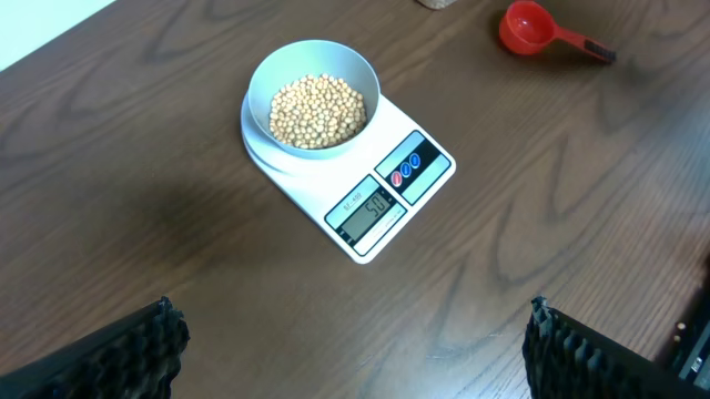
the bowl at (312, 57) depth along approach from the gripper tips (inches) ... 12.2
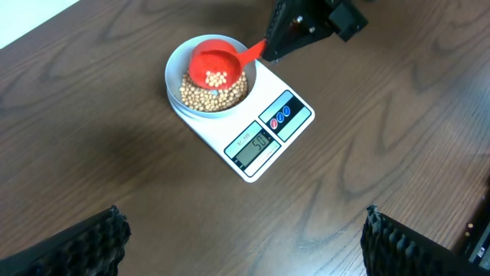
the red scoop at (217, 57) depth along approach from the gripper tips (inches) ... 9.3
